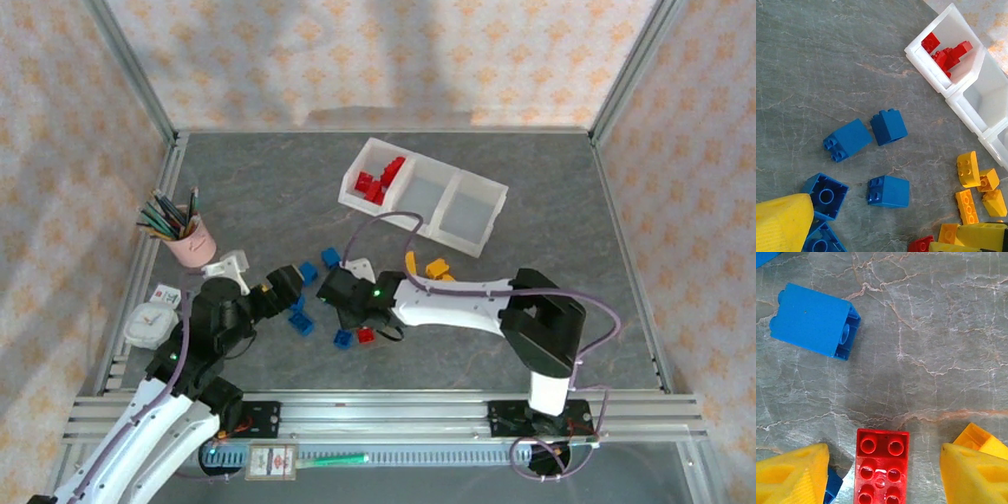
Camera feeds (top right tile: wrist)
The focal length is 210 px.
20 cm forward along the gripper axis — would that still leave it short of the blue legos at [888, 189]? Answer: Nope
Which way is the blue legos at [888, 189] from the gripper, left or right? Answer: left
